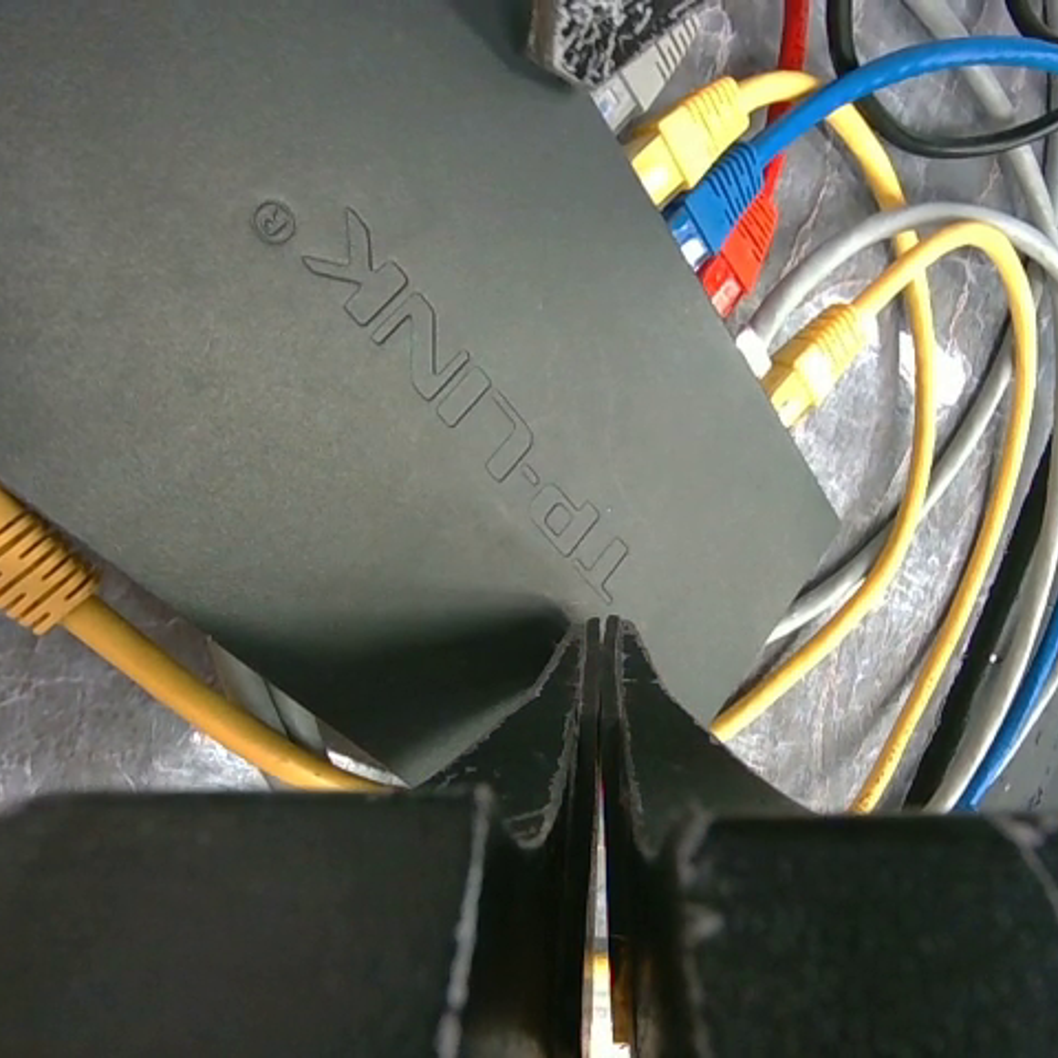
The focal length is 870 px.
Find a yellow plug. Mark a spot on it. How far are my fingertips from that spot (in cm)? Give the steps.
Where the fingertips would meet: at (599, 640), depth ≈ 14.9 cm
Yellow plug: at (673, 153), depth ≈ 15.6 cm
Ahead = object depth − fingertip depth = 15.6 − 14.9 = 0.7 cm
Right of the fingertips ≈ 1.3 cm
Down from the fingertips ≈ -8.8 cm
Straight-line distance = √(ahead² + right² + down²) = √(0.7² + 1.3² + (-8.8)²) = 8.9 cm
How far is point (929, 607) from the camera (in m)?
0.271
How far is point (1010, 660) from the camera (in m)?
0.285
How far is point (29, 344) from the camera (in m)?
0.095
